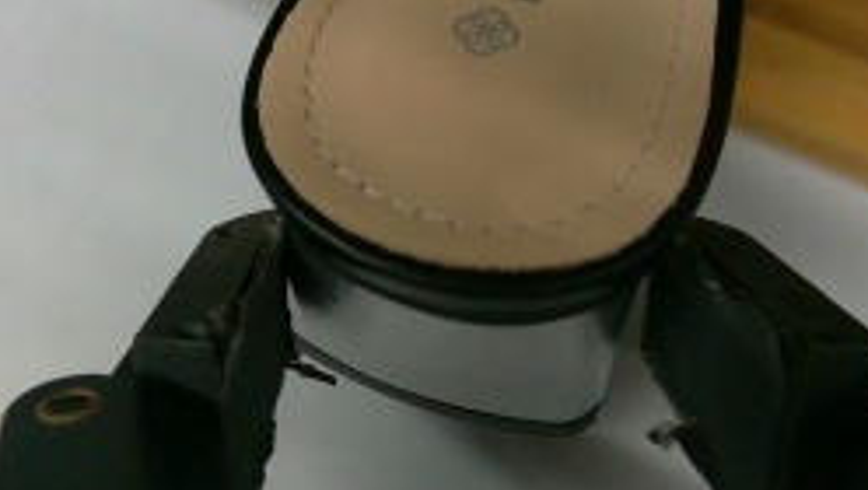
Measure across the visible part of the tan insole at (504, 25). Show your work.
Physical size ≈ 5.0 cm
Edge pixels: (300, 4), (711, 47)
Size in the image = √((711 - 300)² + (47 - 4)²) = 413 px
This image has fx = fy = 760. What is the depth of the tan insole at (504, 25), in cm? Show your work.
Distance from the camera = focal length × physical size / size in the image = 760 × 5.0 / 413 = 9.2 cm
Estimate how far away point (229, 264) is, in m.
0.08
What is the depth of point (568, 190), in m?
0.08
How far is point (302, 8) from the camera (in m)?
0.09
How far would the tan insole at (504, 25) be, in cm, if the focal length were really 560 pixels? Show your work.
Distance from the camera = focal length × physical size / size in the image = 560 × 5.0 / 413 = 6.8 cm
